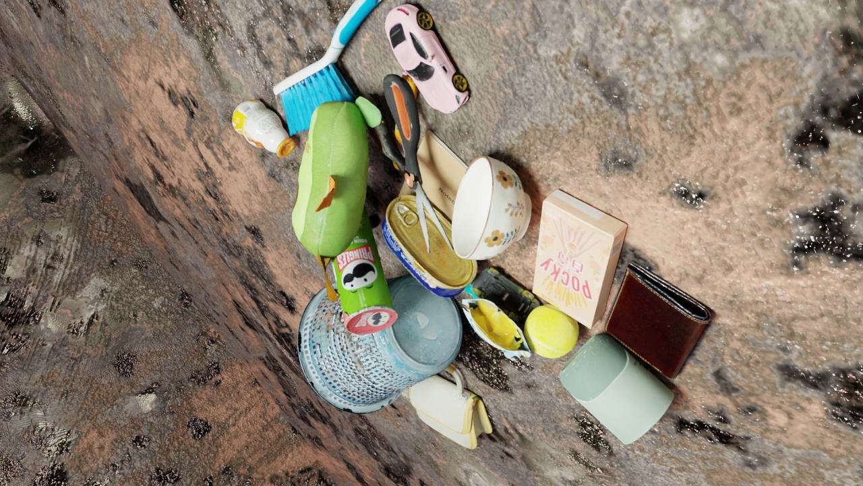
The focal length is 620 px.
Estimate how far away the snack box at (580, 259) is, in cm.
67.8
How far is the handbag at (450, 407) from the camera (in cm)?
115.0
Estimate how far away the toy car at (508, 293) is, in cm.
80.2
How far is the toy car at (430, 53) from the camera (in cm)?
65.0
